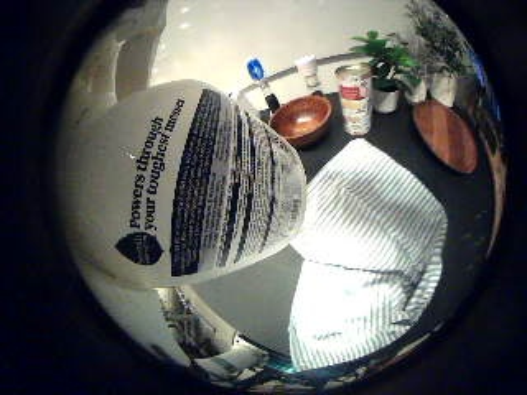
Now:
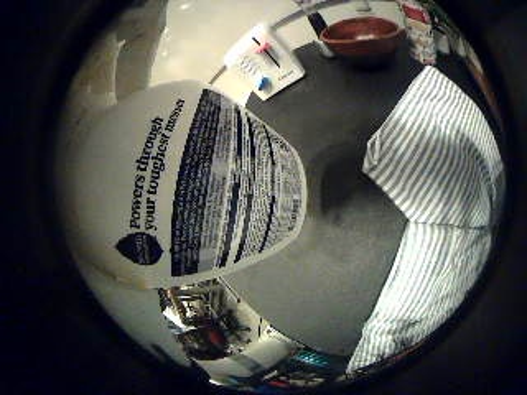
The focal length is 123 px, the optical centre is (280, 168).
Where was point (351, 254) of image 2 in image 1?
[274, 276]
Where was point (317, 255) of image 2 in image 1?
[256, 276]
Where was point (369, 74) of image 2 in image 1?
[302, 151]
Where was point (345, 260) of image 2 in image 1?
[271, 280]
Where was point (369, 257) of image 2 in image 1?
[285, 278]
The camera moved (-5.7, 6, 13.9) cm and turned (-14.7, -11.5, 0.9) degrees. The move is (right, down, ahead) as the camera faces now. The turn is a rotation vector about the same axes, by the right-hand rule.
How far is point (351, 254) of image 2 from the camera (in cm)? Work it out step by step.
Match in image 1: (274, 276)
Lens distortion: too large to triangulate
Depth ≈ 13.1 cm
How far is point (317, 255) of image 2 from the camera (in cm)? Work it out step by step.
Match in image 1: (256, 276)
Lens distortion: too large to triangulate
Depth ≈ 15.7 cm
